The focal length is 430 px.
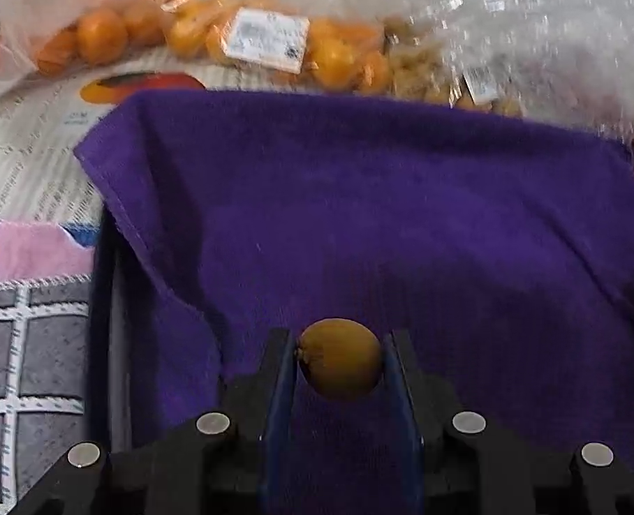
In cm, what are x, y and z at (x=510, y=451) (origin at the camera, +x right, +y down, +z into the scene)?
(3.4, 3.6, 6.7)

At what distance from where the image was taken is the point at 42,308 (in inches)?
5.64

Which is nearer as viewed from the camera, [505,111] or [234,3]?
[234,3]

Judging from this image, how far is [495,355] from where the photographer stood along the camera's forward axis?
0.17 m

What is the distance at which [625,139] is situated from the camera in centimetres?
29.6

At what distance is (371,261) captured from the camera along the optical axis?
19.1 cm

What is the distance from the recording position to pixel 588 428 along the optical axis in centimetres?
15.5

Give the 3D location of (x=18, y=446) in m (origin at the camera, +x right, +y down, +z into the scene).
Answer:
(-0.102, 0.066, 0.110)

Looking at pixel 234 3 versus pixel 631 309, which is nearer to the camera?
pixel 631 309

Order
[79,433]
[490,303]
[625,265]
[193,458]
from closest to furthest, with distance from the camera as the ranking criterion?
[193,458], [79,433], [490,303], [625,265]

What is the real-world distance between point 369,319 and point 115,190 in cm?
11.0

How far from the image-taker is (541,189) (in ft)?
0.82

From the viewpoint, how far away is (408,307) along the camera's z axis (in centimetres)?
17.9

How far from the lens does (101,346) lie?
118 millimetres

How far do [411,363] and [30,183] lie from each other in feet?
0.65

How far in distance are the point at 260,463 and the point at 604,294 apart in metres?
0.22

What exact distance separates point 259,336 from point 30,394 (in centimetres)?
9.0

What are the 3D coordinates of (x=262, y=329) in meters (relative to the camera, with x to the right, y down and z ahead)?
(-0.020, 0.027, 0.160)

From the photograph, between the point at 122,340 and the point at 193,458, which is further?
the point at 122,340

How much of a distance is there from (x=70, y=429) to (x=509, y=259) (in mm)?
211

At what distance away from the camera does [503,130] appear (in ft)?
0.81

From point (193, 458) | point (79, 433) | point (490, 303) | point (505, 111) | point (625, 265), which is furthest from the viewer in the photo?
point (505, 111)

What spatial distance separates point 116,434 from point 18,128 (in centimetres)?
19.6
